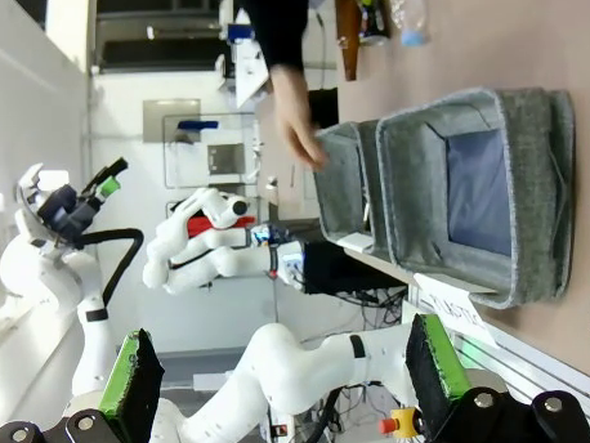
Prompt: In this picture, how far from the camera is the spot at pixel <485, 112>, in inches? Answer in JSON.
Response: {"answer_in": 20.7}

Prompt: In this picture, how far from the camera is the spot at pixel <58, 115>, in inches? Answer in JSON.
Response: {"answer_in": 172.1}

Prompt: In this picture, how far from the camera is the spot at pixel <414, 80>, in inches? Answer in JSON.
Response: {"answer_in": 29.6}

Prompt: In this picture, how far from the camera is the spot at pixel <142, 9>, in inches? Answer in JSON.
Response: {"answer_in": 219.7}

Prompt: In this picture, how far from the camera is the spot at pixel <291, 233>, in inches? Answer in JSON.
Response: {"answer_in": 88.3}

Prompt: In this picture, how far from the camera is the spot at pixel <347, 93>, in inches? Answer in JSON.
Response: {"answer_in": 41.9}

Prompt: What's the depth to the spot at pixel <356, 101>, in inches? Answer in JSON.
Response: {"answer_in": 39.8}

